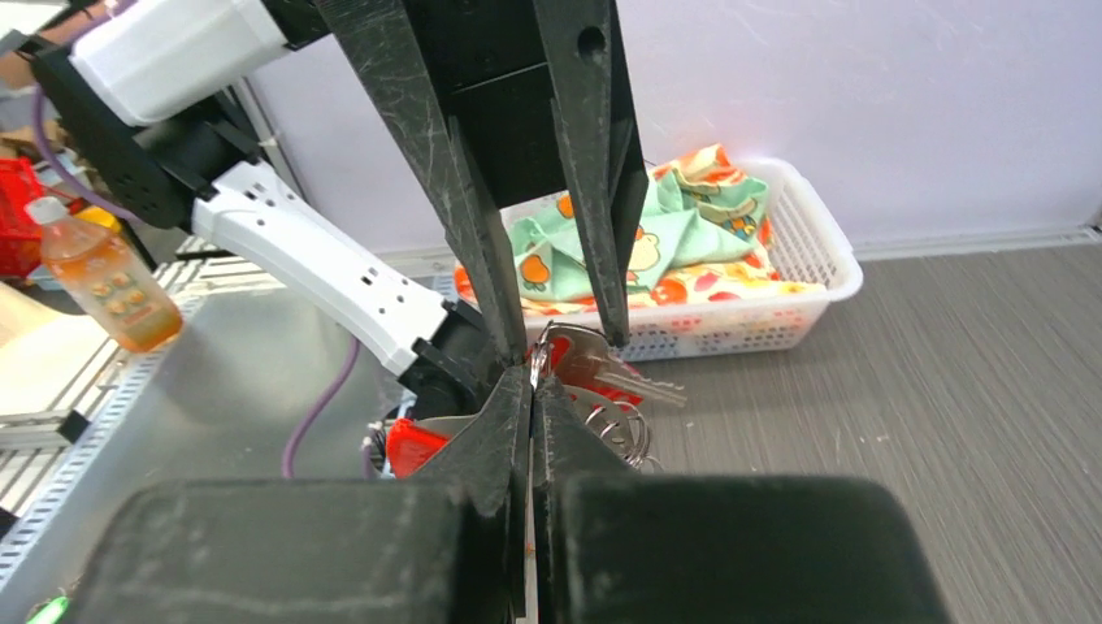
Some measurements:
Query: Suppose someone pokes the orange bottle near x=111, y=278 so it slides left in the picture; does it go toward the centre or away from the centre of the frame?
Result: away from the centre
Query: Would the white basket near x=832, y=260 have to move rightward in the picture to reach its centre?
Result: no
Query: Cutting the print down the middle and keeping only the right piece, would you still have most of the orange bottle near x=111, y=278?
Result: no
